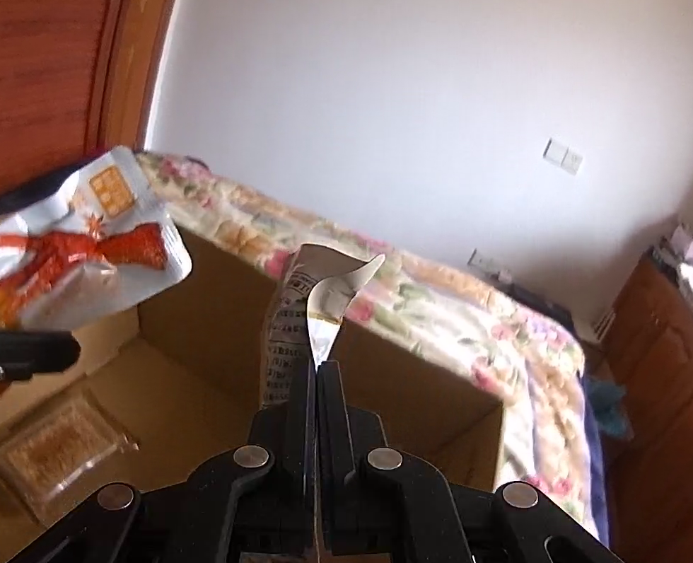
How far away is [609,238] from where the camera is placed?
1.704m

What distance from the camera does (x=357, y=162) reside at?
187.3 centimetres

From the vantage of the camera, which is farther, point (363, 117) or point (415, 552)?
point (363, 117)

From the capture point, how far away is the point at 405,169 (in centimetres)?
183.2

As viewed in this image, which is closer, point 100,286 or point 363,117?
point 100,286

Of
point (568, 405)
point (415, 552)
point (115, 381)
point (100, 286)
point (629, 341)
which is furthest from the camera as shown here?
point (629, 341)

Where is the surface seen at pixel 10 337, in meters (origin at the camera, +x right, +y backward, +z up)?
(-0.113, -0.115, -0.021)

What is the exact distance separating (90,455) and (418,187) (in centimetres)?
177.2

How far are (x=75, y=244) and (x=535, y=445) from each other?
86.8 cm

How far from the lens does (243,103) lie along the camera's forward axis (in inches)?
73.63

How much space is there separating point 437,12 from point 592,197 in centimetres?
101.4

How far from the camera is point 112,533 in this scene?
0.055m

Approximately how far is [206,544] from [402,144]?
185.6cm

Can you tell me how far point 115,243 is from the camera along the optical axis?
0.170 meters

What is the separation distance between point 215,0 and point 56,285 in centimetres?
204.5

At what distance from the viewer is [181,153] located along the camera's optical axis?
6.791 feet

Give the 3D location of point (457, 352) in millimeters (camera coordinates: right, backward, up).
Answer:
(252, -956, -161)

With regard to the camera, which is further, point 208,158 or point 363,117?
point 208,158

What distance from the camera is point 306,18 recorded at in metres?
1.619

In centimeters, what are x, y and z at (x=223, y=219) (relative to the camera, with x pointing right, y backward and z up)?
(-30.6, -105.3, 15.4)

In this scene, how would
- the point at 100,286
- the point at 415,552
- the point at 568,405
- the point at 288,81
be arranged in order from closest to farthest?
the point at 415,552
the point at 100,286
the point at 568,405
the point at 288,81

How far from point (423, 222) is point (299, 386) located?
6.161 ft

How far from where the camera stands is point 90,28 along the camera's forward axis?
2.611 ft
